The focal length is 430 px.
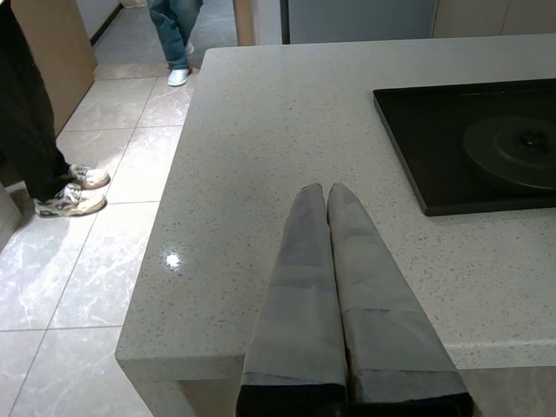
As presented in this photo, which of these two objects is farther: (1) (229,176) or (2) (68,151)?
(2) (68,151)

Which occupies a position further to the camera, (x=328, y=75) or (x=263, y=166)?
(x=328, y=75)

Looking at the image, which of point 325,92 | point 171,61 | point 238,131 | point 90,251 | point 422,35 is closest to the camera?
point 238,131

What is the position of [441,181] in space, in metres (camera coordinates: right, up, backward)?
(0.178, 0.028, -0.460)

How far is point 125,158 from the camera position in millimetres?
2133

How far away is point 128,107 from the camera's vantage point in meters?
2.575

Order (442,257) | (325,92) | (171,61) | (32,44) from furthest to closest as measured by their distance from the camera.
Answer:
1. (171,61)
2. (32,44)
3. (325,92)
4. (442,257)

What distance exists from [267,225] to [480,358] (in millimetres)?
223

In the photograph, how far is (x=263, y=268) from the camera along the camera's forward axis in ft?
1.273

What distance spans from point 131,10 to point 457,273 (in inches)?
169.11

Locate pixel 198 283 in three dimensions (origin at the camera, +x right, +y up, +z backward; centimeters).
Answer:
(-6.9, -6.7, -38.0)

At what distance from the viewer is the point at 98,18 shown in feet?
10.849

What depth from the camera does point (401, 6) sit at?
5.872 feet

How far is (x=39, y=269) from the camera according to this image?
157.0cm

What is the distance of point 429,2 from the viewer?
1.776m

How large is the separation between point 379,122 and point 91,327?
1.201 meters

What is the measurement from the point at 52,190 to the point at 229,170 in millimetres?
1503

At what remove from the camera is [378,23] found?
6.027ft

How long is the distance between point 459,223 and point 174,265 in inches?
11.02

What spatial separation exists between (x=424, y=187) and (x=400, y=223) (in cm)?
5.7

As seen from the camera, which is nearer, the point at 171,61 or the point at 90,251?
the point at 90,251

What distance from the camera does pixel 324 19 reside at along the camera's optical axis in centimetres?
184.0

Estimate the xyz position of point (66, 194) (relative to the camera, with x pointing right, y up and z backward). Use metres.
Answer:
(-0.878, 0.057, -1.801)
